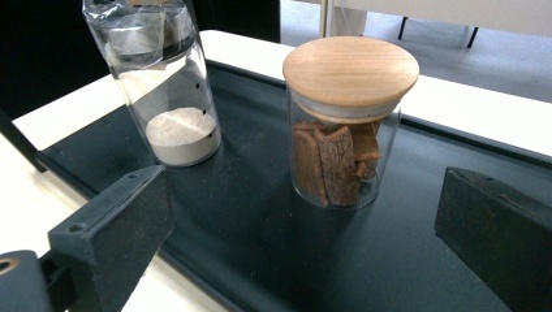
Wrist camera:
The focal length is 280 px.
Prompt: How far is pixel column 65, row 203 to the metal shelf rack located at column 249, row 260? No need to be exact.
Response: Straight line: 6 inches.

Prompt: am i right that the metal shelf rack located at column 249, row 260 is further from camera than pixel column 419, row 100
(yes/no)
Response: no

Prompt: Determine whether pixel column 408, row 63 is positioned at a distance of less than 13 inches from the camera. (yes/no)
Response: yes

